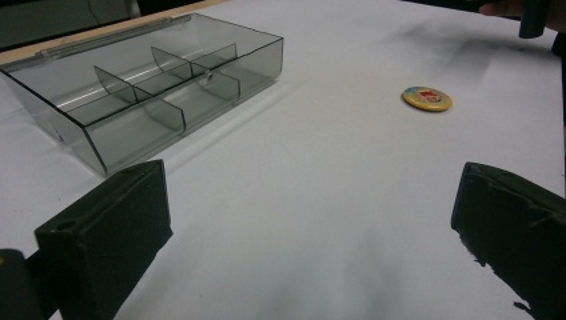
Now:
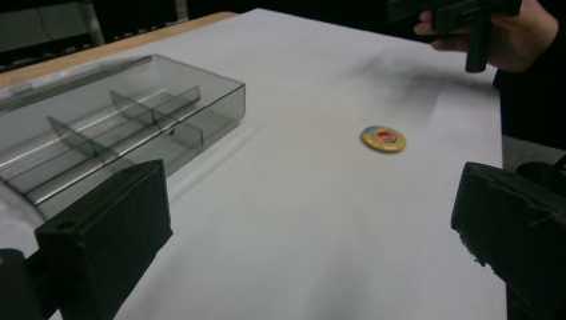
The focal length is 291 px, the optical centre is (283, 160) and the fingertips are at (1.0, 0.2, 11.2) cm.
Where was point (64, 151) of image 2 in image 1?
[105, 95]
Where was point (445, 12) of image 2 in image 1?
out of view
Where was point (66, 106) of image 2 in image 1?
[111, 57]
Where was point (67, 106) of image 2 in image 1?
[113, 57]
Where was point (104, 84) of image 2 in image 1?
[146, 39]
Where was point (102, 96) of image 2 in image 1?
[144, 51]
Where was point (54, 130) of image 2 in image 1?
[99, 78]
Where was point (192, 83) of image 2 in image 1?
[230, 40]
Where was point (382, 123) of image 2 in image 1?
[425, 84]
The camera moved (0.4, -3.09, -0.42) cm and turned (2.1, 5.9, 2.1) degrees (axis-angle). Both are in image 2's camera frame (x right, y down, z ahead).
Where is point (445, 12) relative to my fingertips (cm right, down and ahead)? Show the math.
Same point in image 1: out of view, so can't triangulate
Estimated depth ≈ 27.8 cm
Right of the camera ≈ 15.7 cm
Down from the camera ≈ -14.3 cm
Offset = (right, down, depth) - fingertips = (15.7, -14.3, 27.8) - (1.0, 0.2, 11.2) = (14.7, -14.5, 16.6) cm
Is that point where the fingertips would close? no
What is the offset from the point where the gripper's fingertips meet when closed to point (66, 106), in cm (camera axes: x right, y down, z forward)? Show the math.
Same point in image 1: (111, 57)
Lens distortion: small
Without the rotation = (111, 57) rotated by (-2.1, -5.9, -2.1) degrees = (66, 69)
Disparity in y = 69 - 106 = -37 px
Pixels from centre = 69 - 160 = -91 px
Depth = (focal length × move down - pixels from centre × move ahead) / disparity = (291 × (-3.09) - (-91) × (-0.42)) / (-37) = (-899.19 - 38.22) / (-37) = -937.41 / (-37) = 25.3 cm
Right of the camera ≈ -19.1 cm
Down from the camera ≈ -4.8 cm
Offset = (right, down, depth) - fingertips = (-19.1, -4.8, 25.3) - (1.0, 0.2, 11.2) = (-20.1, -5.0, 14.1) cm
Is that point where the fingertips would close? no
